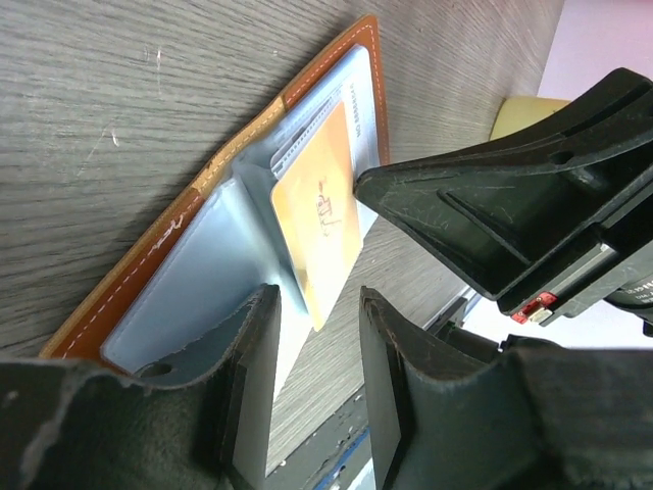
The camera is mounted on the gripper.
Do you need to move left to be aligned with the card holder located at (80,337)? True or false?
true
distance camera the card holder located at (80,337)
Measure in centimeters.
roughly 9.8 cm
